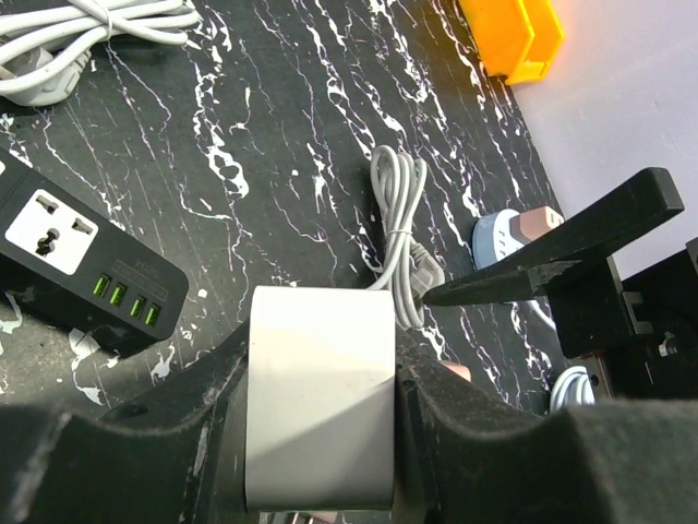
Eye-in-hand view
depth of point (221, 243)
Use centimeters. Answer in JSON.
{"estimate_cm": 33.5}
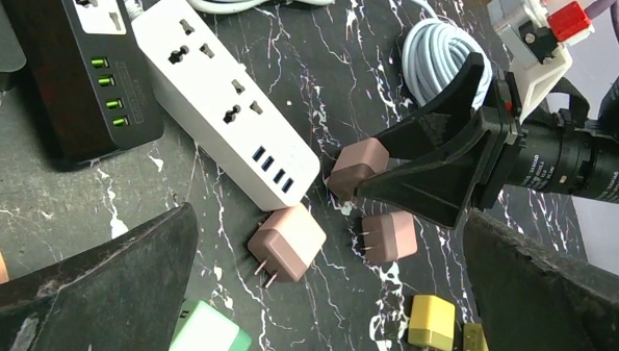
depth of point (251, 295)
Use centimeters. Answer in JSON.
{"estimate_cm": 32.4}
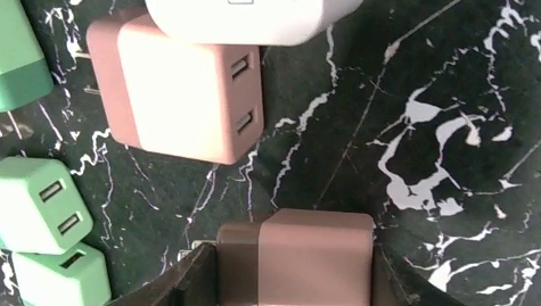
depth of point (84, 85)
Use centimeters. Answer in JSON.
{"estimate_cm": 20.4}
